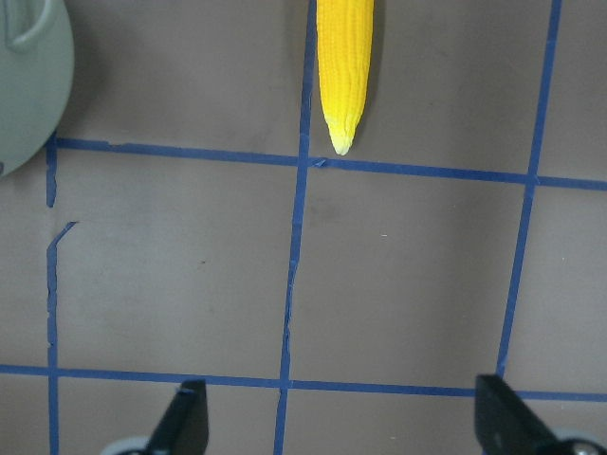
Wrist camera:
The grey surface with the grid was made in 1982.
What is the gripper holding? The gripper isn't holding anything.
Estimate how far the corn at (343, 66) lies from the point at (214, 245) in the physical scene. Just about 21.1 centimeters.
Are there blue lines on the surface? Yes, they form a grid.
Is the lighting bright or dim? Dim
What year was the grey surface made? The grey surface was made in 1982.
